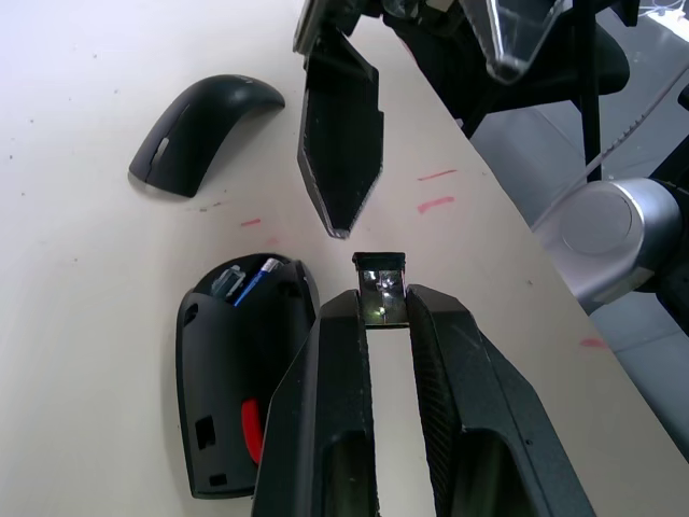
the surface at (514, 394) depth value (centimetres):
6.4
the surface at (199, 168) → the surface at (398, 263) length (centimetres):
18.1
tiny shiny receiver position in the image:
(382, 291)
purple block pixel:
Purple block not visible
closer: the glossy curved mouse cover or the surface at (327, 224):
surface at (327, 224)
